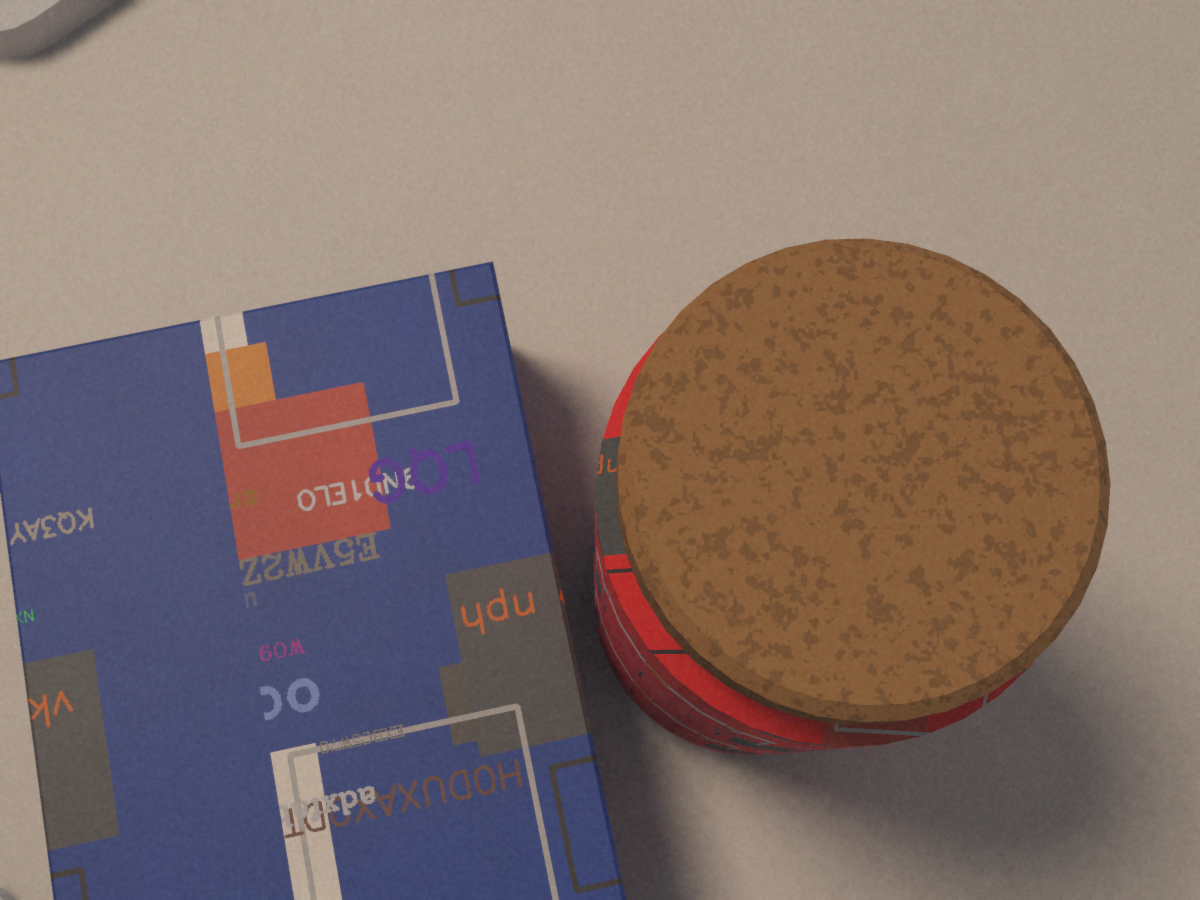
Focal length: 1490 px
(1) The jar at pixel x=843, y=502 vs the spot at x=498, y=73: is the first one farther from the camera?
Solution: nope
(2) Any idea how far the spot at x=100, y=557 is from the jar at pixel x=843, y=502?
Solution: 0.155 meters
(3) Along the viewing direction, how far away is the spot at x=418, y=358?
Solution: That's 0.289 meters.
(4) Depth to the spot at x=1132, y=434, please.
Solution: It's roughly 0.348 meters from the lens.
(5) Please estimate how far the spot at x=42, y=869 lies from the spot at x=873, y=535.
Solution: The distance is about 0.224 meters.
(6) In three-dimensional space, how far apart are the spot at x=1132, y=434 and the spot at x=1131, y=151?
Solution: Close to 0.071 meters.
